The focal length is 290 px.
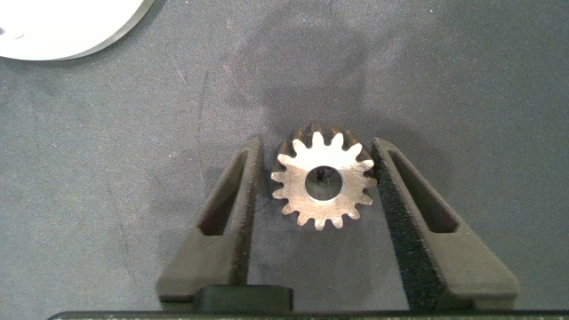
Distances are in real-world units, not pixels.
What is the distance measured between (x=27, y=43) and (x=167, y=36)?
5.8cm

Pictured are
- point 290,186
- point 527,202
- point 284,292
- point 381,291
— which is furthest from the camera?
point 381,291

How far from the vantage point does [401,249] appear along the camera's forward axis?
3.45 inches

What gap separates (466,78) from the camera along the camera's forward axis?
12.3cm

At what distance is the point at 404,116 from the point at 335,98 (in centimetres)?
3.2

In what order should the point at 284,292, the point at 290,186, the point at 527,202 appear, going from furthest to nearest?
the point at 527,202
the point at 290,186
the point at 284,292

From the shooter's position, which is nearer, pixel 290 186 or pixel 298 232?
pixel 290 186

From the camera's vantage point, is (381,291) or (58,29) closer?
(58,29)

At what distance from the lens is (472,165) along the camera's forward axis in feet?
0.441

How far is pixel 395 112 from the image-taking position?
0.424 feet

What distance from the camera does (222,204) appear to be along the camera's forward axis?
0.088 meters

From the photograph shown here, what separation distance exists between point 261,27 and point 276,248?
4.29 inches

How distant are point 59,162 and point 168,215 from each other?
61 millimetres

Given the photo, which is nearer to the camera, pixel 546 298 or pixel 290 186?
pixel 290 186

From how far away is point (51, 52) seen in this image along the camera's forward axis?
0.402 feet

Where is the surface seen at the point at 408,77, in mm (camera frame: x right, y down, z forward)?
(52, -36, 125)

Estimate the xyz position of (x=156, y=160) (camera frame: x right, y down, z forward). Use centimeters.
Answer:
(-6.5, 0.0, 14.3)

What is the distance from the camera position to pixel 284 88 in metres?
0.129

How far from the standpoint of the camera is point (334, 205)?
0.114 metres

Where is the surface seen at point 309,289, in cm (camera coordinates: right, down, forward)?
(1.2, 7.2, 16.2)

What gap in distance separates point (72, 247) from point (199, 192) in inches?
3.33

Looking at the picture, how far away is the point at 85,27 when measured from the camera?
0.118 meters

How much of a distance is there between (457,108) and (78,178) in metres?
0.187
